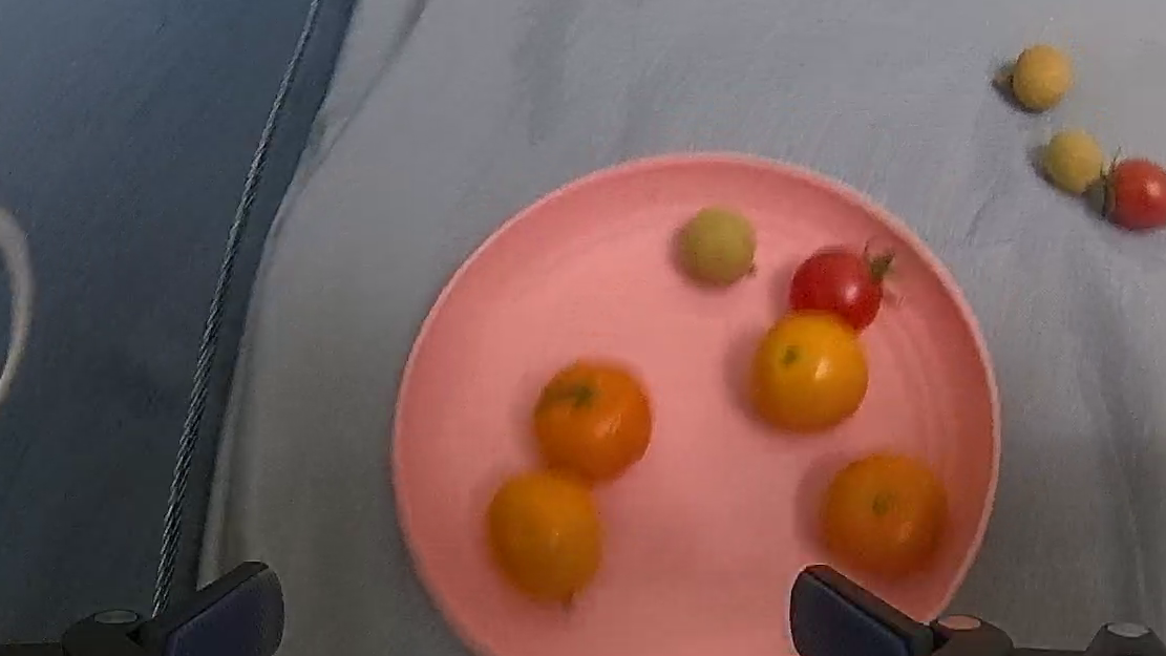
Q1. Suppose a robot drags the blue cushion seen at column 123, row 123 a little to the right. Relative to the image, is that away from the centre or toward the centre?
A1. toward the centre

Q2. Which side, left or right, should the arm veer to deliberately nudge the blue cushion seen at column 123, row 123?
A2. left

